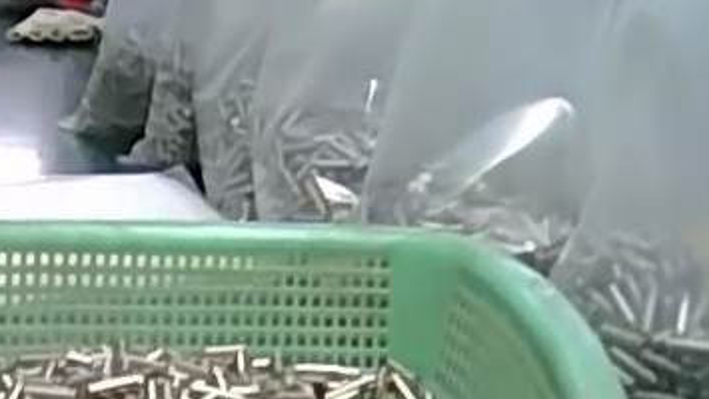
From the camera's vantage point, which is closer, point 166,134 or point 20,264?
point 20,264

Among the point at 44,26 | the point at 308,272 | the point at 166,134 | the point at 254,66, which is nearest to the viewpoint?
the point at 308,272

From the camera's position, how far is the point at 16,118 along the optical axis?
1.766 m

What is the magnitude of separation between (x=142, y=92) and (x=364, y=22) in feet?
1.046

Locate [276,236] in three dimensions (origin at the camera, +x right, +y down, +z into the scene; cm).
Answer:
(-3.6, 1.7, 54.0)

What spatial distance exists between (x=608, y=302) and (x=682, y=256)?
3.7cm

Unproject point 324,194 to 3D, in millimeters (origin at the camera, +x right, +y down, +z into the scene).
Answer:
(-18, -3, 696)

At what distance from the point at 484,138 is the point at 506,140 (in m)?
0.011

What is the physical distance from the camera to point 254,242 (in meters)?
0.538

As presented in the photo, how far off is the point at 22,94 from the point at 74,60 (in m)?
0.216

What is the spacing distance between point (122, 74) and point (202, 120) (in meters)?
0.169

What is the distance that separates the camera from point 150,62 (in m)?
0.954

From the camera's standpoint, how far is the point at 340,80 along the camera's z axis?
741 mm

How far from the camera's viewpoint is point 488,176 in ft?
2.041

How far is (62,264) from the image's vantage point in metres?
0.529

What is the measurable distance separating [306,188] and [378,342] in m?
0.167

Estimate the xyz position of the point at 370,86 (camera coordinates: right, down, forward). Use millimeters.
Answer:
(10, -69, 720)

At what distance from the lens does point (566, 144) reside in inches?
24.04

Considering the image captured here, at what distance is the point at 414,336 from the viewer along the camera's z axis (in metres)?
0.542

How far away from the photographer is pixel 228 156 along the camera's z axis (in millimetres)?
822

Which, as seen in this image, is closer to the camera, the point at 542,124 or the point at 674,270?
the point at 674,270

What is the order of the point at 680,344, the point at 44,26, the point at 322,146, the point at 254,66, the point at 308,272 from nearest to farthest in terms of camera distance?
1. the point at 680,344
2. the point at 308,272
3. the point at 322,146
4. the point at 254,66
5. the point at 44,26

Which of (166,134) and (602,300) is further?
(166,134)
